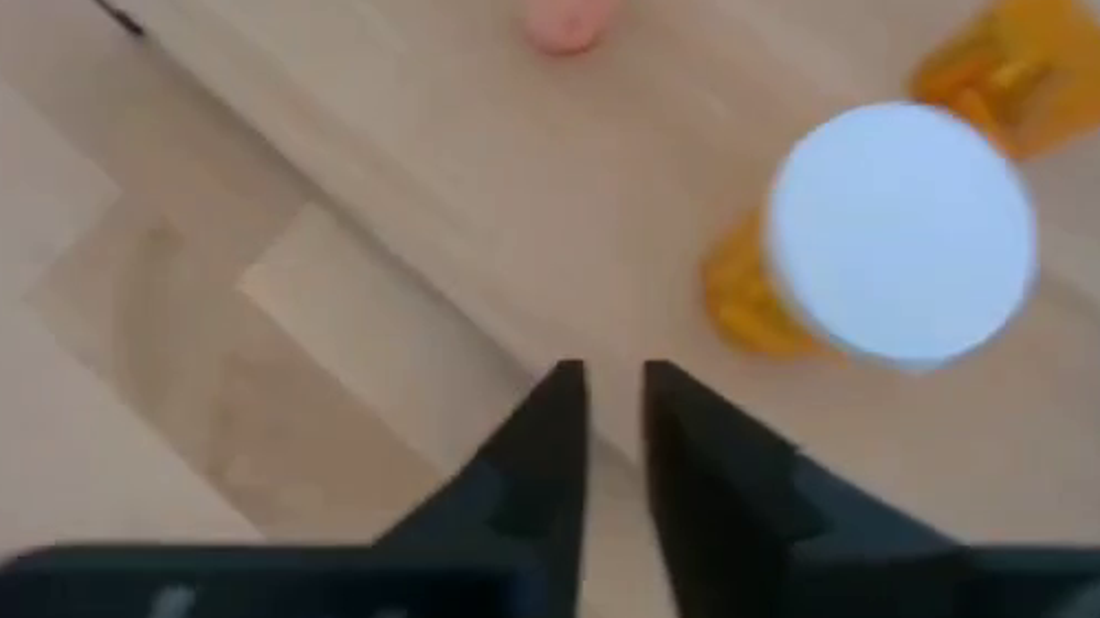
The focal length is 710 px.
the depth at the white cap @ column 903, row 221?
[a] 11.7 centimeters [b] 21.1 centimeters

a

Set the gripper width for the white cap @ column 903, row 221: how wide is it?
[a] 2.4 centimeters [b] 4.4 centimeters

b

